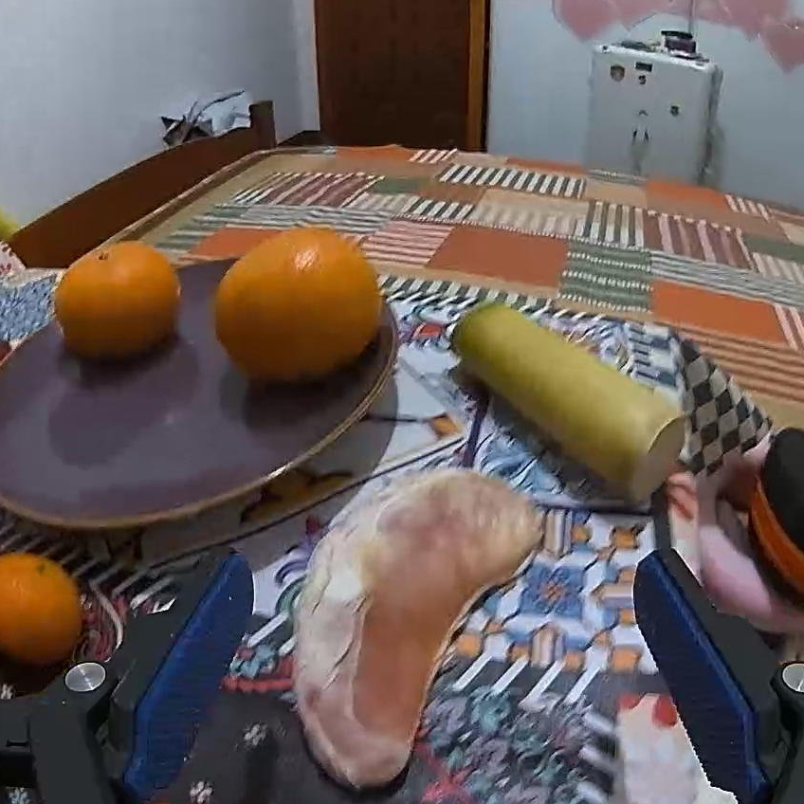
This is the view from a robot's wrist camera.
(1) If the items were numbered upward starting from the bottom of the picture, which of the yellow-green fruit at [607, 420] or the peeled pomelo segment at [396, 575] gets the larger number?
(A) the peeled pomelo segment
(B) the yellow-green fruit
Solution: (B) the yellow-green fruit
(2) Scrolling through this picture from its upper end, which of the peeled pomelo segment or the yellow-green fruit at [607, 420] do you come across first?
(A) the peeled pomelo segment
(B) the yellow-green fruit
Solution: (B) the yellow-green fruit
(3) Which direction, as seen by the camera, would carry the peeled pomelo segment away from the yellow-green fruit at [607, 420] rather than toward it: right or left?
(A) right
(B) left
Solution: (B) left
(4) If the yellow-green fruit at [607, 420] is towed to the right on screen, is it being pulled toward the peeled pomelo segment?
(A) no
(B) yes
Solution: (A) no
